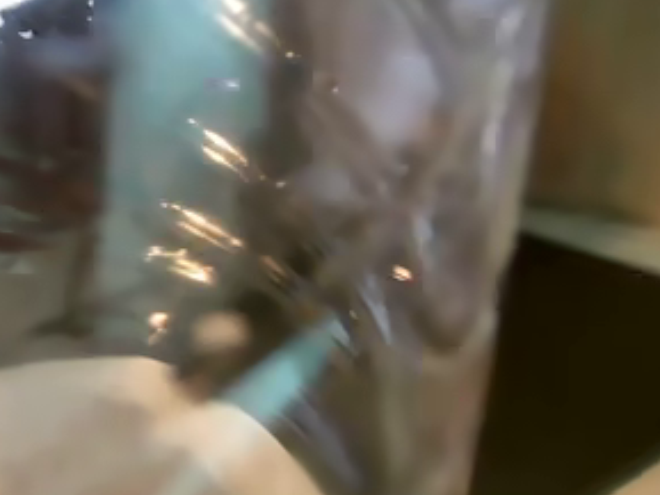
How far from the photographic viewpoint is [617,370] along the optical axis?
0.26 metres

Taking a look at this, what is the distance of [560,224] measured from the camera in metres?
0.35

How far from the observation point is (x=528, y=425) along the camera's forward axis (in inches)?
9.71

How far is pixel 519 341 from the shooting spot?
0.937 ft

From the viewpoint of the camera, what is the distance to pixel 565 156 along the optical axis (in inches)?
13.46
